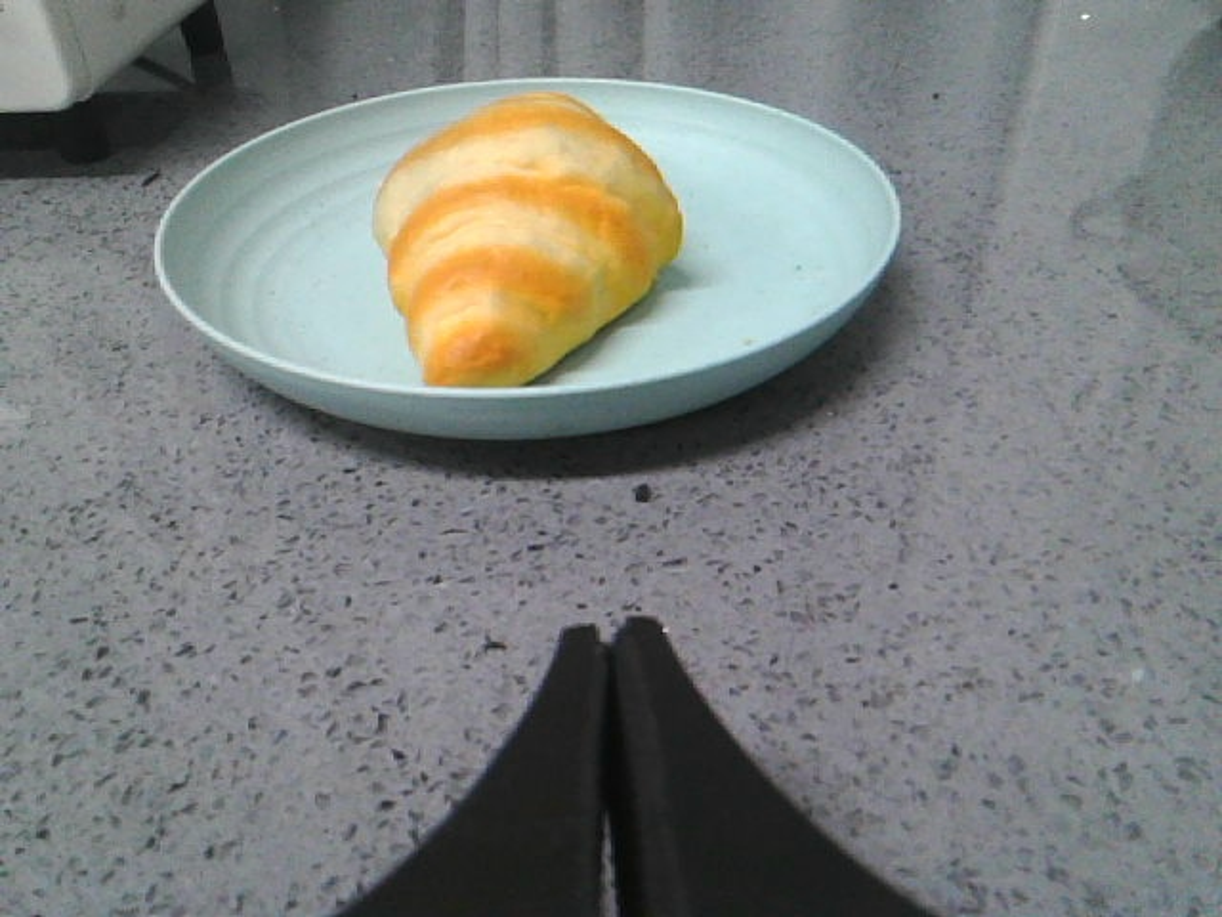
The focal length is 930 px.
For the shortest reach from an image edge to the pale mint-green round plate at <270, 258>, should the arm enter from the right or left edge?
A: left
B: right
Answer:
A
The pale mint-green round plate at <270, 258> lands on which side, right or left, if the image is flipped side-to-side?
A: right
B: left
Answer:
A
